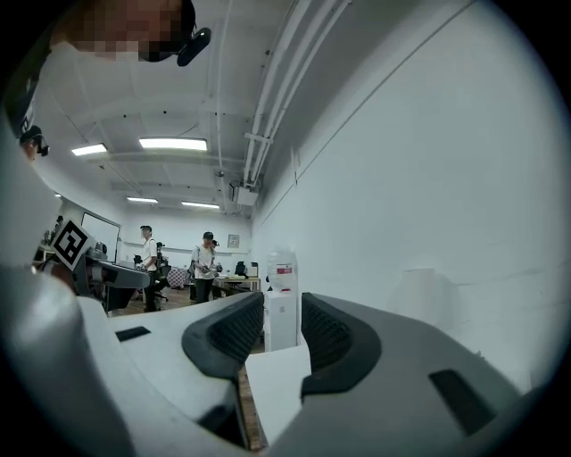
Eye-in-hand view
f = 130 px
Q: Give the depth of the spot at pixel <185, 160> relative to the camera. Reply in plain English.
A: I'd estimate 2.93 m.
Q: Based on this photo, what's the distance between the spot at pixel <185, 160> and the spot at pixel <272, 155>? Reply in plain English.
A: It's about 2.40 m.
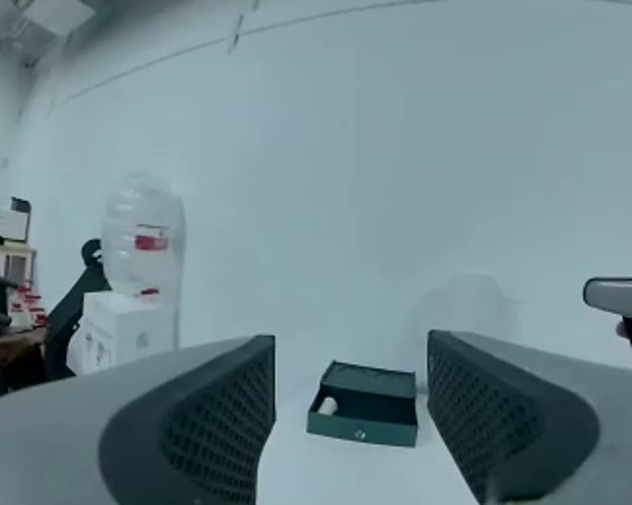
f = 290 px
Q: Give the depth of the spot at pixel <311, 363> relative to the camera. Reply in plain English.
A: I'd estimate 1.06 m.
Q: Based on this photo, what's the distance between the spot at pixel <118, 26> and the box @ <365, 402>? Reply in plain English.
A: It's about 3.46 m.
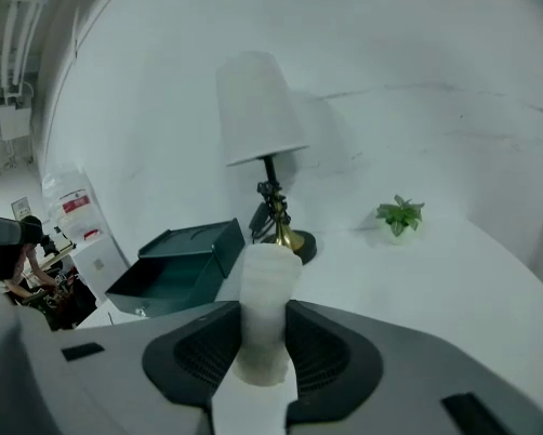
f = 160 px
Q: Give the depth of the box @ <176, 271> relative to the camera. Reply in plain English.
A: I'd estimate 0.36 m.
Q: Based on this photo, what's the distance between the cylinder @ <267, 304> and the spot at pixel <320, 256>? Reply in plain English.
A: It's about 0.26 m.
